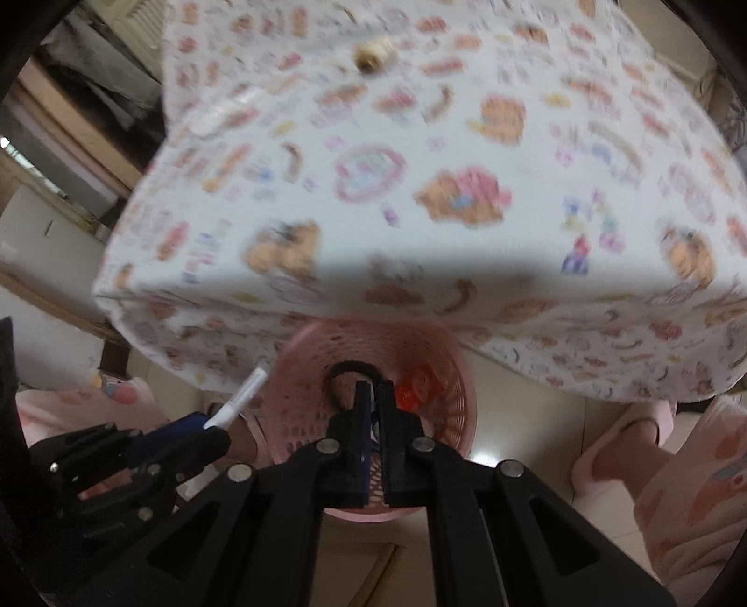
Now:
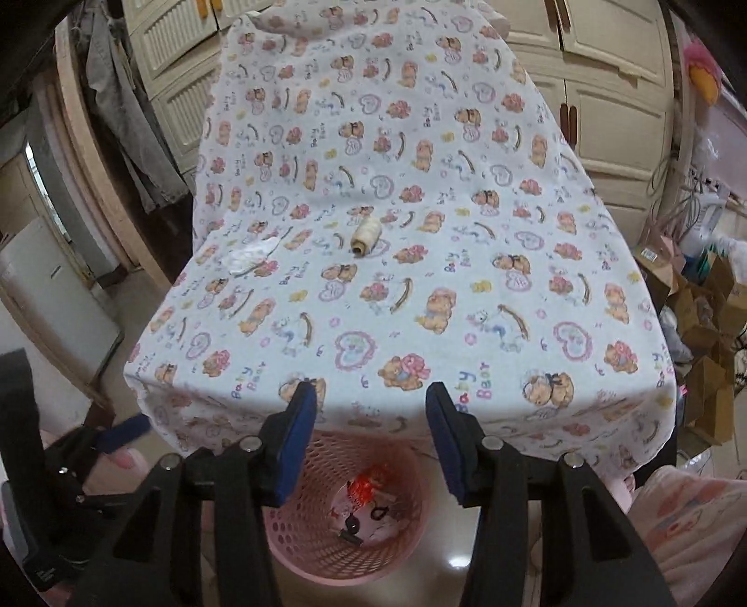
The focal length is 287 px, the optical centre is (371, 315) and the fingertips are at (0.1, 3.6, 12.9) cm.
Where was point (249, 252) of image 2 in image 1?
[222, 107]
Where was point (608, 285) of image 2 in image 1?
[702, 149]
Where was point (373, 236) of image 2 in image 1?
[385, 49]
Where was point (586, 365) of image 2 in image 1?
[716, 233]
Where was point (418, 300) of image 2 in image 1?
[466, 108]
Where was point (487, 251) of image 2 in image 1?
[550, 73]
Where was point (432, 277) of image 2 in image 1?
[481, 87]
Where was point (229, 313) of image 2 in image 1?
[196, 179]
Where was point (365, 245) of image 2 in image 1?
[376, 59]
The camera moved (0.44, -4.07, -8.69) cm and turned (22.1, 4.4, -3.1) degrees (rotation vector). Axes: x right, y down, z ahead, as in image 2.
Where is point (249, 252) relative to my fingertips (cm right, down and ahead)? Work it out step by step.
In image 1: (222, 107)
Lens distortion: too large to triangulate
Depth by eye ≈ 32.0 cm
Right of the camera ≈ -14.9 cm
Down from the camera ≈ -7.7 cm
Offset = (right, down, depth) − fingertips = (-14.9, -7.7, 32.0) − (0.1, 3.6, 12.9) = (-15.0, -11.3, 19.1) cm
If I closed now, would that point be between the fingertips? no
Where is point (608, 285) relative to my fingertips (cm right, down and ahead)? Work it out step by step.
In image 1: (702, 149)
Lens distortion: too large to triangulate
Depth by eye ≈ 19.6 cm
Right of the camera ≈ 21.9 cm
Down from the camera ≈ -2.7 cm
Offset = (right, down, depth) − fingertips = (21.9, -2.7, 19.6) − (0.1, 3.6, 12.9) = (21.8, -6.3, 6.7) cm
If I closed now, would that point be between the fingertips? no
